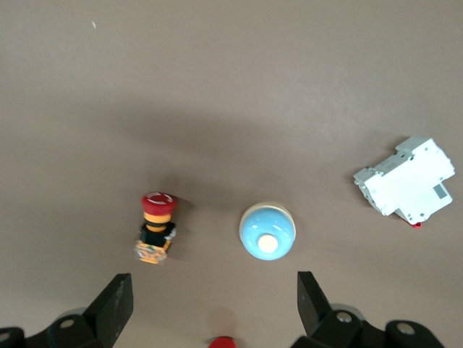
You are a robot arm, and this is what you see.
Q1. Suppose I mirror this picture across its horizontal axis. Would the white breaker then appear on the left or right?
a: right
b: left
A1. a

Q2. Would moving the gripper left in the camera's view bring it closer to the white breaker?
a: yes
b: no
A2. b

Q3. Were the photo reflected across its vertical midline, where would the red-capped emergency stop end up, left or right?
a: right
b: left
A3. a

